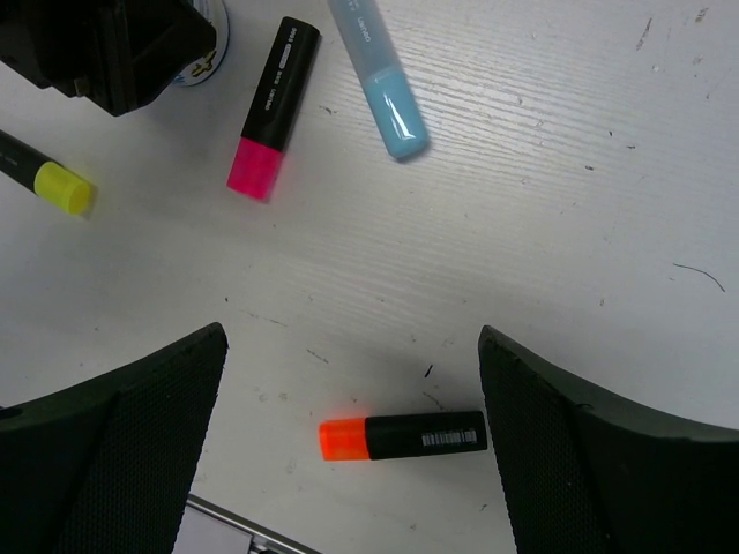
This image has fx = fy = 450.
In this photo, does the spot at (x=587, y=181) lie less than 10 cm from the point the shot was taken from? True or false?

false

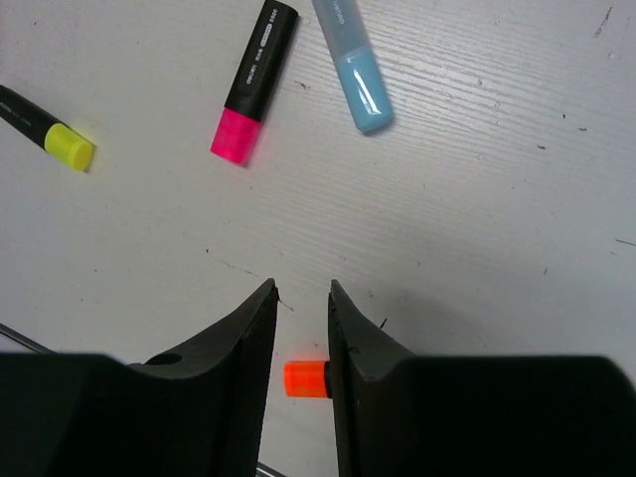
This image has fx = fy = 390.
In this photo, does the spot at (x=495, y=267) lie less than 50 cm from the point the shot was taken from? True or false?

true

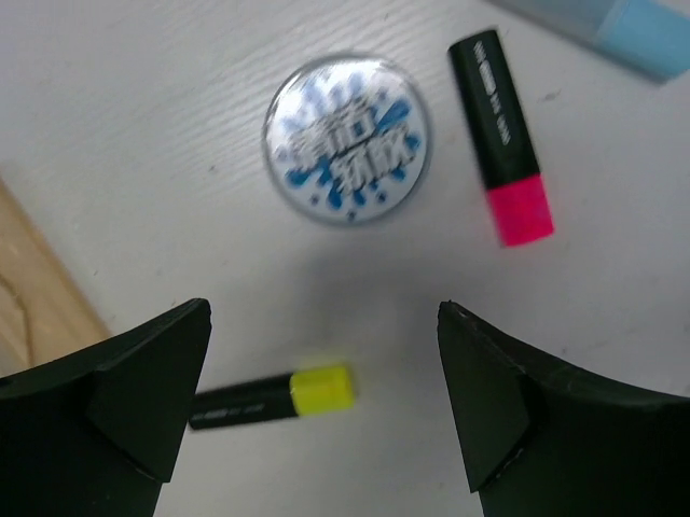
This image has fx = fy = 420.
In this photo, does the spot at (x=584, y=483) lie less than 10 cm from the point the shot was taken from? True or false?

true

